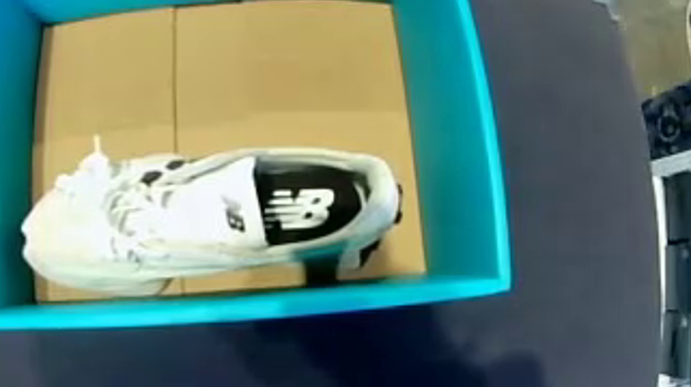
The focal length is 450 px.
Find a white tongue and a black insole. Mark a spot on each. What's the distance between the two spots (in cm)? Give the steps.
White tongue: pixel (214, 209), depth ≈ 27.2 cm
Black insole: pixel (311, 203), depth ≈ 33.4 cm
Offset across the image ≈ 6.2 cm
Depth offset = 33.4 − 27.2 = 6.2 cm
Distance = √(offset across the image² + depth offset²) = √(6.2² + 6.2²) = 8.8 cm
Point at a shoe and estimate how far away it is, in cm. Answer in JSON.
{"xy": [128, 226], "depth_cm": 28.6}
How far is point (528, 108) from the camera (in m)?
0.405
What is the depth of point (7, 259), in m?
0.325
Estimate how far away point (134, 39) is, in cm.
38.0
